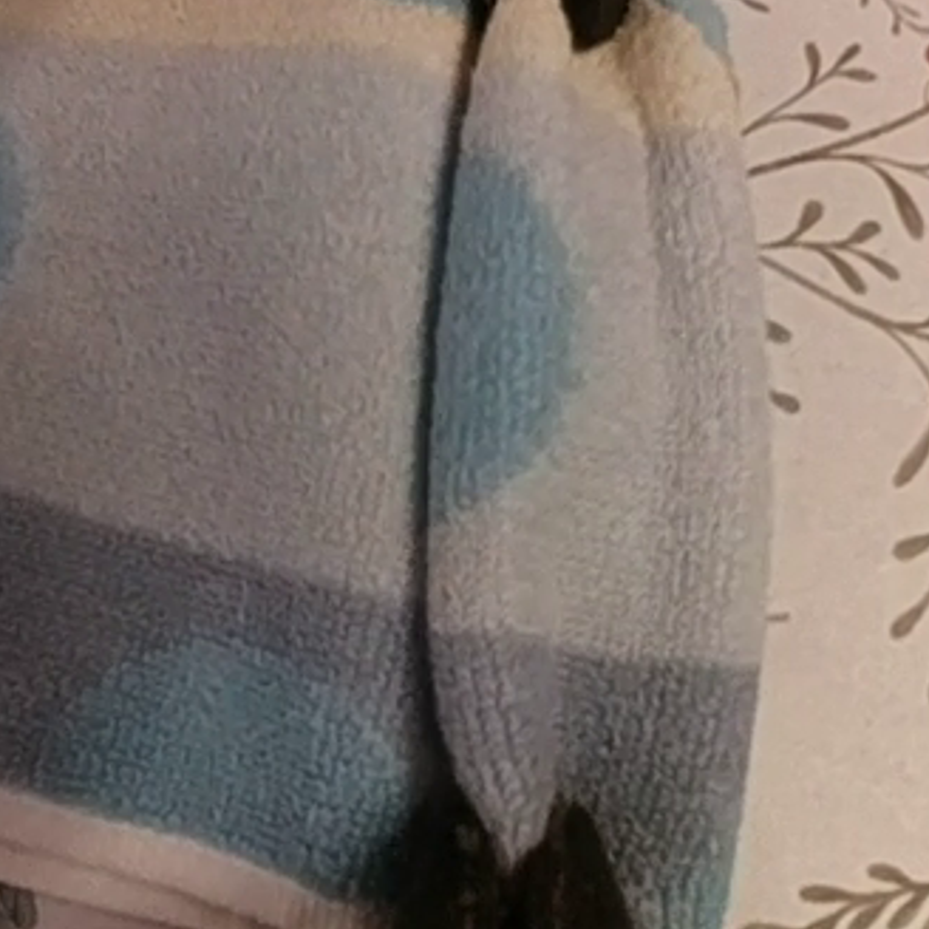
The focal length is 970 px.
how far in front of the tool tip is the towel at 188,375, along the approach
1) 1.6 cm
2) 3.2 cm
2
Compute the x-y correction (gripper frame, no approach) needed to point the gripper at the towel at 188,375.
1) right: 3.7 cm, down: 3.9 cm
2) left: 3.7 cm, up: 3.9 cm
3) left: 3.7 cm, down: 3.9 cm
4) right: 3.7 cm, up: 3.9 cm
2
